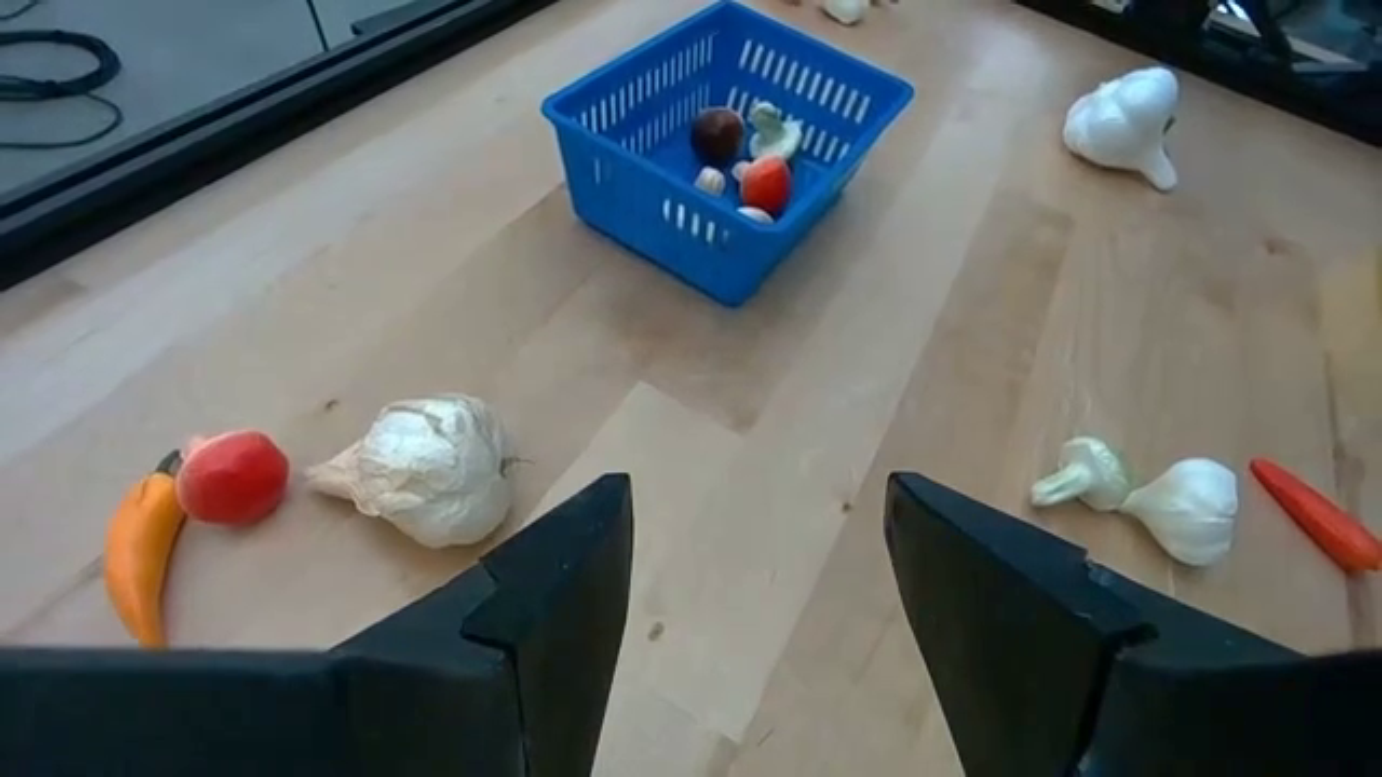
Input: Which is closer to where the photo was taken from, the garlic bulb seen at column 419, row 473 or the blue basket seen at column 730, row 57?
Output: the garlic bulb
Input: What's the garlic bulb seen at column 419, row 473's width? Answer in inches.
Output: about 1.8 inches
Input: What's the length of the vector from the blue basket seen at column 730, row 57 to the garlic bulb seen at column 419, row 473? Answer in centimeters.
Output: about 28.6 centimeters
